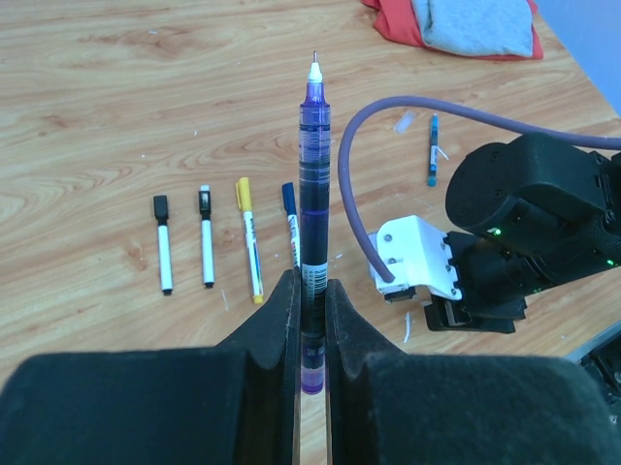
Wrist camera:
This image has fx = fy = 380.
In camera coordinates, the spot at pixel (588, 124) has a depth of 61.2 centimetres.
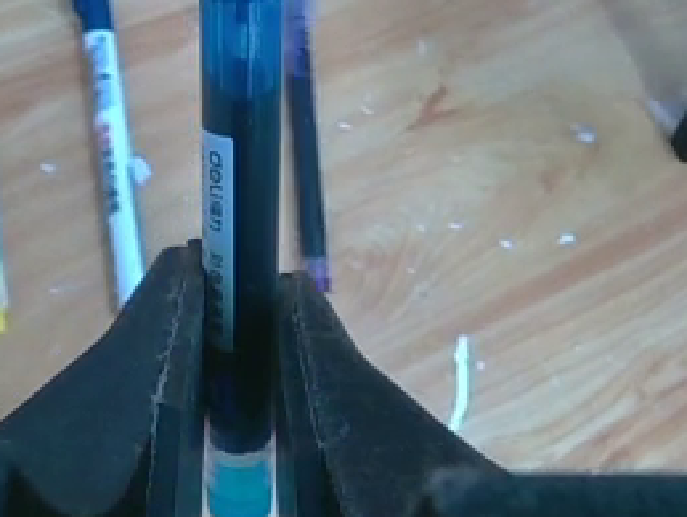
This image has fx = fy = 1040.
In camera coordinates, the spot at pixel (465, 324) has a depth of 38.0 centimetres.
